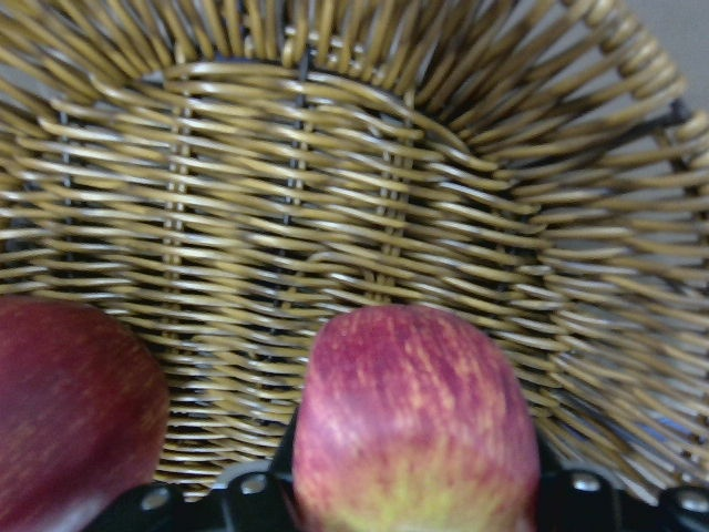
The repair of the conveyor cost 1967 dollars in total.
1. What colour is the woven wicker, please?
The woven wicker is a golden brown.
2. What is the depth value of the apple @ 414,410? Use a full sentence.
The apple @ 414,410 sits 10.7 centimetres from the camera.
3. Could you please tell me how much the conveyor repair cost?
1967 dollars
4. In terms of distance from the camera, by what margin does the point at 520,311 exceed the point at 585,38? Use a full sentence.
The point at 520,311 is farther from the camera than the point at 585,38 by 5.9 centimetres.
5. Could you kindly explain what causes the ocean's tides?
Tides are caused mainly by the gravitational pull of the Moon, with a smaller effect from the Sun.
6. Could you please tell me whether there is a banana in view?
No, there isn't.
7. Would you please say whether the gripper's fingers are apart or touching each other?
They are apart.
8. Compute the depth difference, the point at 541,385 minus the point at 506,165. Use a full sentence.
The camera's distance to the point at 541,385 is greater than its distance to the point at 506,165 by 2.6 centimetres.
